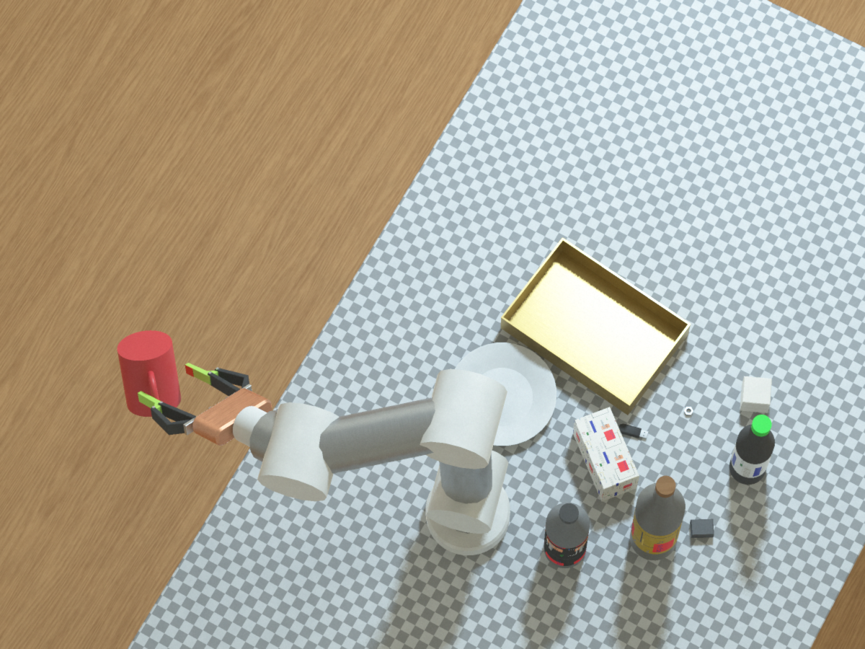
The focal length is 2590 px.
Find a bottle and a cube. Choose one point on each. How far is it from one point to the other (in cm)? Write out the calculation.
Bottle: pixel (752, 451), depth ≈ 406.1 cm
Cube: pixel (755, 394), depth ≈ 421.0 cm
Offset in the image plane ≈ 8.8 cm
Depth offset = 421.0 − 406.1 = 14.9 cm
Total distance = √(offset in the image plane² + depth offset²) = √(8.8² + 14.9²) = 17.3 cm
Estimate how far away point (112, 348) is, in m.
5.163
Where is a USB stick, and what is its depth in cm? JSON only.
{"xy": [633, 431], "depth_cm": 423.1}
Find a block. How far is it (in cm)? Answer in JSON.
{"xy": [701, 528], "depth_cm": 416.4}
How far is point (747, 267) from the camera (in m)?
4.334
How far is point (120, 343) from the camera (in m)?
3.943
